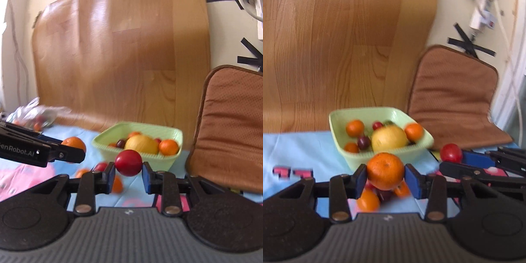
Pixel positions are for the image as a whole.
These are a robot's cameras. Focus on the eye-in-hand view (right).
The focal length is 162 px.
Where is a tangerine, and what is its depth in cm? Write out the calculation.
Location: (385, 171)
Edges: (384, 152), (387, 190)
Size in pixels = √((387 - 384)² + (190 - 152)²) = 38 px
True size ≈ 3.6 cm
Distance = focal length × true size / size in pixels = 162 × 3.6 / 38 = 15.3 cm
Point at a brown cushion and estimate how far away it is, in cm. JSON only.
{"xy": [451, 98], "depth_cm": 46.5}
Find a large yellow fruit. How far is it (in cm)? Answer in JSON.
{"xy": [389, 138], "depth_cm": 26.7}
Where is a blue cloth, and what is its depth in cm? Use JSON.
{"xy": [275, 148], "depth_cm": 27.3}
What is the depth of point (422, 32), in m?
0.331
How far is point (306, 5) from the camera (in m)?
0.222
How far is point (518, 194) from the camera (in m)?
0.098
